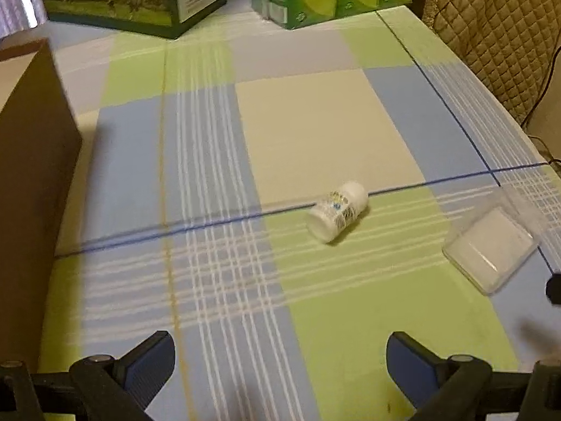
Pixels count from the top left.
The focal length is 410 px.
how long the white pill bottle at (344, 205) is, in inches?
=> Estimated 2.0 inches.
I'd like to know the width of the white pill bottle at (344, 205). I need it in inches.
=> Close to 1.0 inches.
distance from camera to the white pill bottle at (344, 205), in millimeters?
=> About 289 millimeters.
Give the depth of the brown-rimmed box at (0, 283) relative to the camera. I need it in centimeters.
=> 20.0 centimeters.
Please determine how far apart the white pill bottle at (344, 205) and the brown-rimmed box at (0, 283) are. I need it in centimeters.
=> 23.7 centimeters
